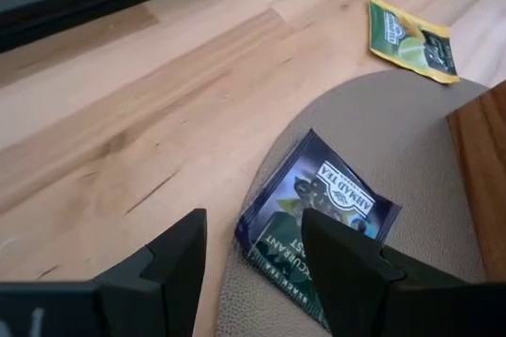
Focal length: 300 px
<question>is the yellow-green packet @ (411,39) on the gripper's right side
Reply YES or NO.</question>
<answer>YES</answer>
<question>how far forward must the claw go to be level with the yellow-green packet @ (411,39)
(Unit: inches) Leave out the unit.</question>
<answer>6.2</answer>
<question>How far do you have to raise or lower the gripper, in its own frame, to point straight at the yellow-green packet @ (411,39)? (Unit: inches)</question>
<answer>up by 2.8</answer>
